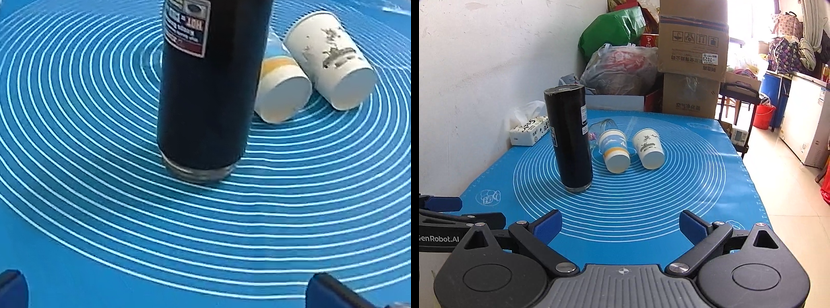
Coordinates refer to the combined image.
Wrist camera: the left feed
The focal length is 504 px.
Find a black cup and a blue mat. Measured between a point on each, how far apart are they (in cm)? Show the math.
Black cup: at (219, 36), depth ≈ 27.3 cm
Blue mat: at (101, 259), depth ≈ 29.1 cm
Difference across the image ≈ 14.4 cm
Depth difference = 29.1 − 27.3 = 1.8 cm
Straight-line distance = √(difference across the image² + depth difference²) = √(14.4² + 1.8²) = 14.5 cm
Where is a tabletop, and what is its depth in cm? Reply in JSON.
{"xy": [101, 292], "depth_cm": 27.2}
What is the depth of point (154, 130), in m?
0.392
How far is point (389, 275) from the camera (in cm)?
29.3
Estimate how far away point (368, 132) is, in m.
0.412
